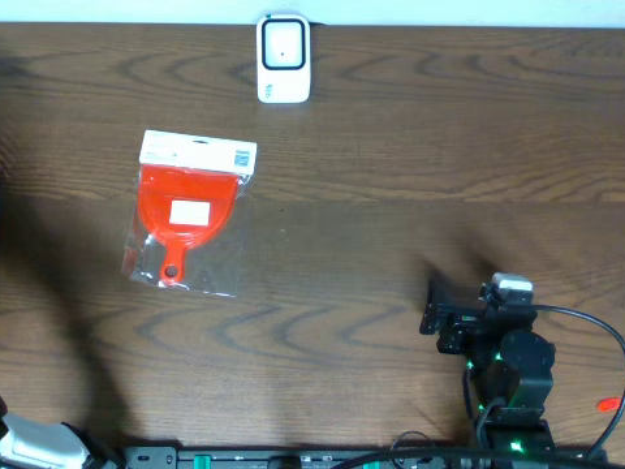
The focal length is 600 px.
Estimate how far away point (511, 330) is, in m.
0.664
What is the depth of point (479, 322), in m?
0.752
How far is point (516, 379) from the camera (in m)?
0.631
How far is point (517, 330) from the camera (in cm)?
66.4
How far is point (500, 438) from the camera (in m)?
0.645
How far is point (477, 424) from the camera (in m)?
0.677
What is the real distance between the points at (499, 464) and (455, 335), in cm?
17.7
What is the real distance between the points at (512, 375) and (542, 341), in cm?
5.2
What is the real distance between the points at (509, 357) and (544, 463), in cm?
11.4
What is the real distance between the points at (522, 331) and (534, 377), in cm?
5.9
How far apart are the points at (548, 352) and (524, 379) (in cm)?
5.0
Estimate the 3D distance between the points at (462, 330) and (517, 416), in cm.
12.7
